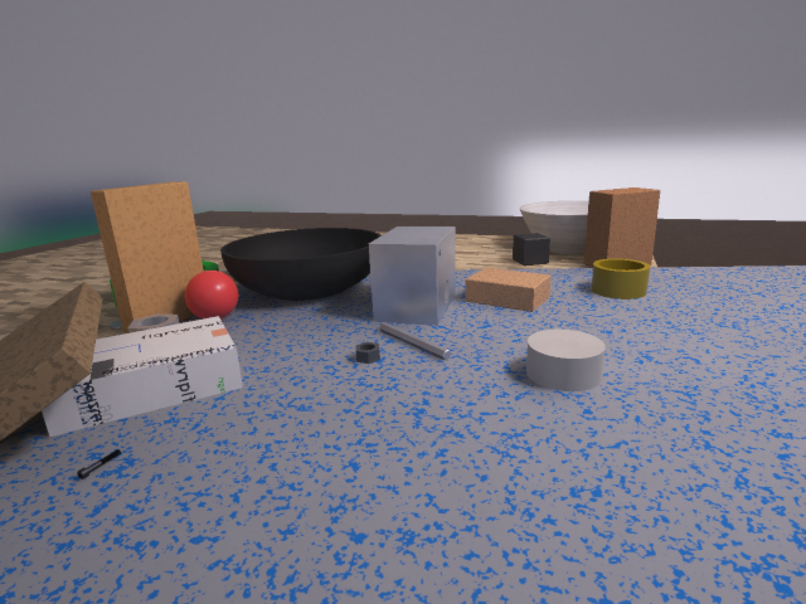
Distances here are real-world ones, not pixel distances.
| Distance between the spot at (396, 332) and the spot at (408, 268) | 0.052 metres |
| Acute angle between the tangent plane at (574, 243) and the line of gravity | 32° |
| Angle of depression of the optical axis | 18° |
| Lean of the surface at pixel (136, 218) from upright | 0° |
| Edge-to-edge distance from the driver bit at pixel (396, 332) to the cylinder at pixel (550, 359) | 0.050 metres |
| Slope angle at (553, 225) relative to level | 63° |
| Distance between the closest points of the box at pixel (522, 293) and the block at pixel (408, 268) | 0.012 metres |
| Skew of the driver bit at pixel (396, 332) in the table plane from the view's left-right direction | 52° |
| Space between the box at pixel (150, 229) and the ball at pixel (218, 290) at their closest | 0.004 metres |
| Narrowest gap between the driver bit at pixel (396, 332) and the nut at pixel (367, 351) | 0.025 metres |
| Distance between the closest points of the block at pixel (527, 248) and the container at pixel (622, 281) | 0.092 metres |
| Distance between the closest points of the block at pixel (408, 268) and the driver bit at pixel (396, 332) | 0.015 metres |
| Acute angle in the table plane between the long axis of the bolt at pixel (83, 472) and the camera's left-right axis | 65° |
